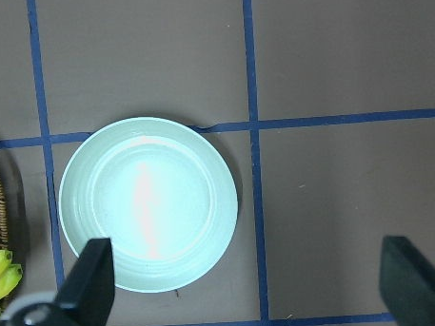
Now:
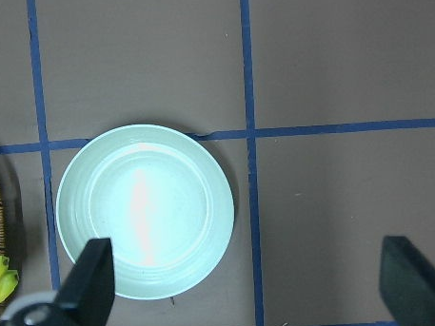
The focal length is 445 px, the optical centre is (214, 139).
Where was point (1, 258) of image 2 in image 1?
[4, 252]
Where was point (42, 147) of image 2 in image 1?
[43, 141]
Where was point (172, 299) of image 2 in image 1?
[177, 292]
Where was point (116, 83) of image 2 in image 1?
[117, 75]
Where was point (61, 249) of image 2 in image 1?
[64, 243]
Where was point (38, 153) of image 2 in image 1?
[40, 147]
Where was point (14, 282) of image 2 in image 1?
[18, 276]
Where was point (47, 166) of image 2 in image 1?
[49, 160]
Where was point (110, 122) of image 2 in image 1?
[112, 114]
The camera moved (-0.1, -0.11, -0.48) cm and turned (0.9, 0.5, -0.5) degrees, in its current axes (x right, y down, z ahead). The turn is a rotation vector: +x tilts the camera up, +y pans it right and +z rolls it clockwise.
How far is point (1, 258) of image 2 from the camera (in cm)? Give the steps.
Match in image 1: (4, 252)
Lens distortion: small
Corrected for the turn = (4, 252) rotated by (-0.9, -0.5, 0.5) degrees = (-3, 258)
Disparity in x = -3 - 1 = -4 px, too small to triangulate
Estimated depth: about 44.3 cm
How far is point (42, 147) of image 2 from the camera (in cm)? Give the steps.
Match in image 1: (43, 141)
Lens distortion: small
Corrected for the turn = (43, 141) rotated by (-0.9, -0.5, 0.5) degrees = (38, 146)
Disparity in x = 38 - 42 = -4 px, too small to triangulate
Estimated depth: about 51.4 cm
